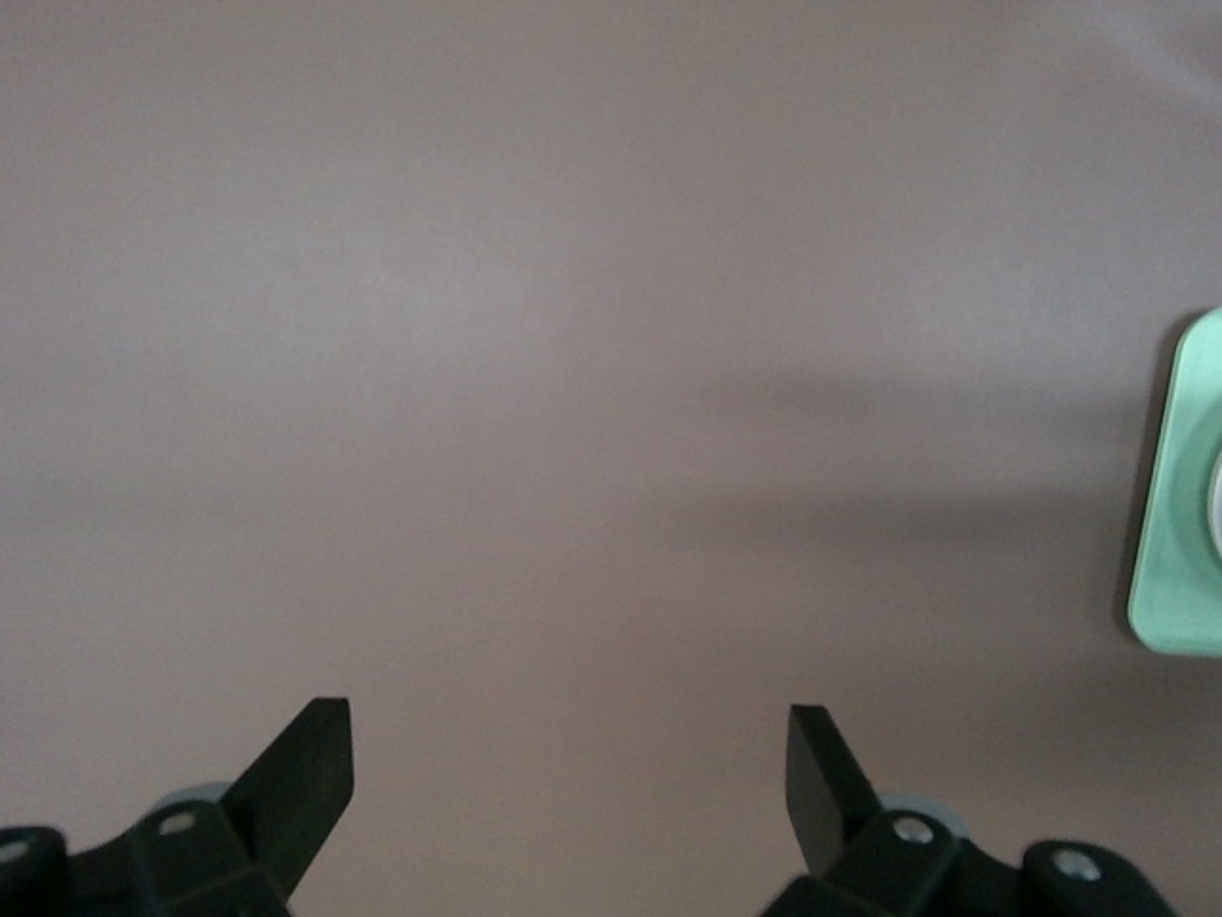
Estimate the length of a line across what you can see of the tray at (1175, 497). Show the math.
Physical span ≈ 23.8 cm
Edges: (1171, 352), (1171, 654)
Apparent span = 654 - 352 = 302 px
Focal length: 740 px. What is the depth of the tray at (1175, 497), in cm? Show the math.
Distance from the camera = focal length · physical span / apparent span = 740 · 23.8 / 302 = 58.3 cm
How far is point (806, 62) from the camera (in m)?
0.53
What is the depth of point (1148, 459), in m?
0.57
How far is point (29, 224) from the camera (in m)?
0.55
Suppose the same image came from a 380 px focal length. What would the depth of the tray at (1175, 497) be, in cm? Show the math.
Distance from the camera = focal length · physical span / apparent span = 380 · 23.8 / 302 = 29.9 cm
